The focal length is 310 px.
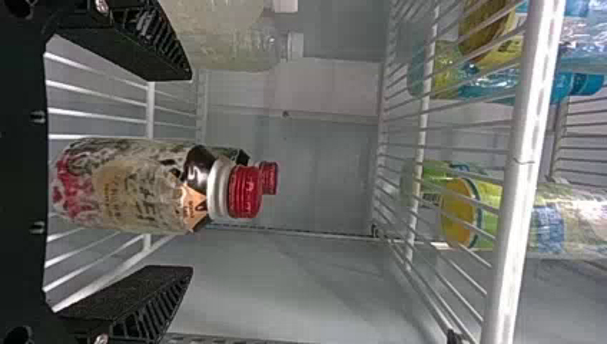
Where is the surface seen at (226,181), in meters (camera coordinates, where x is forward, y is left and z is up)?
(0.213, 0.056, -0.007)

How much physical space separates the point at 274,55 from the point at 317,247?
25.3cm

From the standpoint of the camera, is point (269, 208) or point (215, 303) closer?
point (215, 303)

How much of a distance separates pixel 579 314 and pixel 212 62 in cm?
44.7

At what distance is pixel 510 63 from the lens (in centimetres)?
17.0

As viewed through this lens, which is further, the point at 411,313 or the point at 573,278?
the point at 573,278

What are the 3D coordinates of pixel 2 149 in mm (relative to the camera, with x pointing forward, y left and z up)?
(70, 69, 5)

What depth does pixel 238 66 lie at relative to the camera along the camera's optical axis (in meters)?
0.338

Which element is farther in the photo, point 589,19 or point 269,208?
point 269,208

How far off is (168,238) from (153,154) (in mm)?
209

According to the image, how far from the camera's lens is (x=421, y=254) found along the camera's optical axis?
0.291m

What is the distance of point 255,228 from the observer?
0.479 meters

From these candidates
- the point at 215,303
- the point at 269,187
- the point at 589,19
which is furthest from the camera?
the point at 269,187

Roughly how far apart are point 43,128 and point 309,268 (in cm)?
31.1

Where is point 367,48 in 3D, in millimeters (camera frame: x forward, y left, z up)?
(487, -92, 192)

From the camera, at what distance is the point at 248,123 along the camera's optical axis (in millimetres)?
502

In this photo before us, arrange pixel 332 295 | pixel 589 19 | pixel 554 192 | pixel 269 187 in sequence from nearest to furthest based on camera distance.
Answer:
pixel 589 19 < pixel 554 192 < pixel 332 295 < pixel 269 187

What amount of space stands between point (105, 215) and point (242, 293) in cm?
14.1

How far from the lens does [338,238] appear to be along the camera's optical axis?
47.2cm

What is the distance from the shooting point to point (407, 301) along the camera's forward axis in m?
0.293

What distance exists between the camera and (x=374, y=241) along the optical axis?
0.469 metres

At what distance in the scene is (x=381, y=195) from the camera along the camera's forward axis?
0.479 metres

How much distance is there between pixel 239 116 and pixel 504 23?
38.3 centimetres
